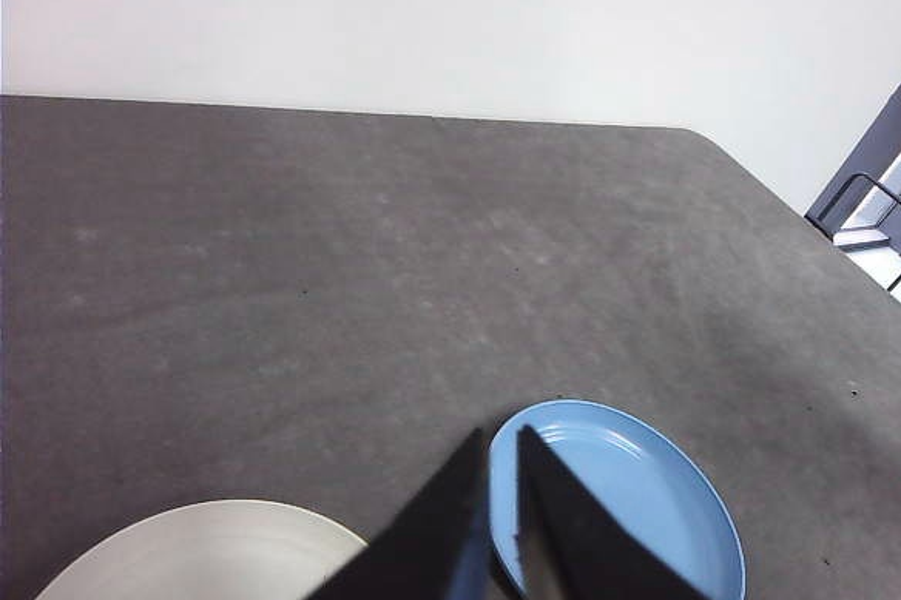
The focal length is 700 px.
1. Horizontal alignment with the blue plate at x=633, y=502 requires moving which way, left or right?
Right.
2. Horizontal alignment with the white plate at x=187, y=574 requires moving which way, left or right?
Left.
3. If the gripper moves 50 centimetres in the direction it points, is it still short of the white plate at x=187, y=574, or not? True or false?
False.
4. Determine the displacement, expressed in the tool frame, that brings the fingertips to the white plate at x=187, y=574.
Left: 0.174 metres, then down: 0.213 metres, then forward: 0.197 metres.
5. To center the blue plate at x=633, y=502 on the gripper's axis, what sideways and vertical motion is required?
Right: 0.096 metres, then down: 0.275 metres.
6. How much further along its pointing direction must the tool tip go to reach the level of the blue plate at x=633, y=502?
About 0.337 metres.
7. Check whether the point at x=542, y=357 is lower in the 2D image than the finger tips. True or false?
False.
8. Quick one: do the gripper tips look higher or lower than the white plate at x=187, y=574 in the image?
Higher.
